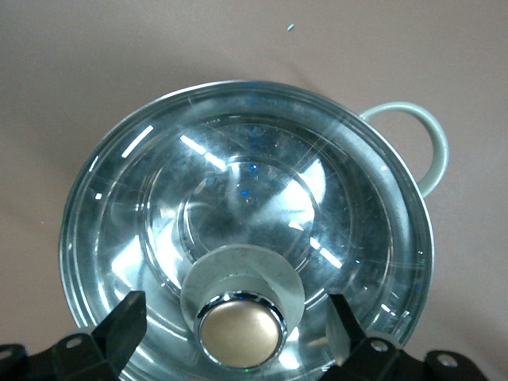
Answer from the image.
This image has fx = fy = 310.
<question>Tell me the along-axis distance from the gripper's tips to the lid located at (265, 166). Report lengths in centimetres.</question>
<answer>12.2</answer>
<question>lateral offset of the lid from the gripper fingers in centimetres? Use signs: + is right.</question>
<answer>1.8</answer>
<question>vertical offset of the lid from the tool axis in the gripper frame in centimetres? Use signs: + is up.</question>
<answer>7.7</answer>
